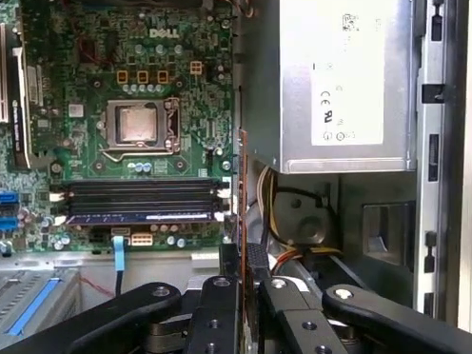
- estimated width of the processor socket at pixel (139, 126) (mm): 47
- the processor socket at pixel (139, 126) len (mm): 67
- the processor socket at pixel (139, 126) range from camera (mm): 344
